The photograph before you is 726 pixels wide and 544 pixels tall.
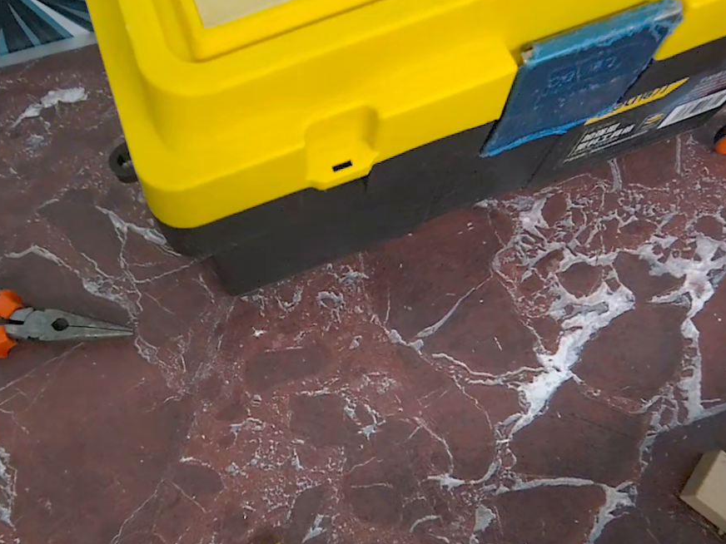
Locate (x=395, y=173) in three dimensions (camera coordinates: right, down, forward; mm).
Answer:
(11, -39, 249)

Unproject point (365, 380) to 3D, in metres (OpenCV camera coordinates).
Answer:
(-0.001, 0.061, 0.334)

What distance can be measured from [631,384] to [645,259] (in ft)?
0.249

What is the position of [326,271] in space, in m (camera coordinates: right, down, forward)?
(-0.025, 0.001, 0.357)

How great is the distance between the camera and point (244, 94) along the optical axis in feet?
0.611

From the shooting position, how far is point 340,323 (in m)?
0.345

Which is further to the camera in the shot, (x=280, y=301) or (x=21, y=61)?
(x=21, y=61)

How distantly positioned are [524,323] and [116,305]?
0.251 meters

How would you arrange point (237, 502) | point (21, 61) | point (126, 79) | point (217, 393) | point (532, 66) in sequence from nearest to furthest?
1. point (126, 79)
2. point (532, 66)
3. point (237, 502)
4. point (217, 393)
5. point (21, 61)

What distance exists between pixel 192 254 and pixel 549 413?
223mm

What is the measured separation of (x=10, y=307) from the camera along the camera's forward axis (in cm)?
30.7

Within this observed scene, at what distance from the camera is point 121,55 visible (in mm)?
206

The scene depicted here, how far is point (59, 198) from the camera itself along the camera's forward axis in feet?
1.166

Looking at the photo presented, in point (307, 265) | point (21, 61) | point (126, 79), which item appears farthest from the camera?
point (21, 61)

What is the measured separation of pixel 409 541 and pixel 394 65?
0.228 m

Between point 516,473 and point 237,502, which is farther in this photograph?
point 516,473

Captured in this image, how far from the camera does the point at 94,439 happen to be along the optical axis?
0.302m

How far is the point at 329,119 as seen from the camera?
0.684 ft

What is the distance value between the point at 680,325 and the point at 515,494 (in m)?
0.140

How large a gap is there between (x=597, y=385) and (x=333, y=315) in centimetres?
15.7

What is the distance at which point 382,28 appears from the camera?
7.64 inches

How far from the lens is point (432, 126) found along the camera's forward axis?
230mm

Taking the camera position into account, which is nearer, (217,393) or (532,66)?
(532,66)
